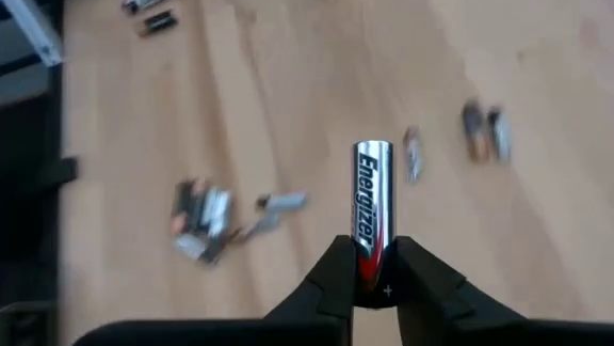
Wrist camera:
please estimate depth for the silver Energizer battery @ column 372, row 198
Report lengths in cm. Return JSON.
Answer:
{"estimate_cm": 10}
The silver Energizer battery @ column 372, row 198 — how long is it? Report lengths in cm. Return JSON.
Answer:
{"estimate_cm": 5}
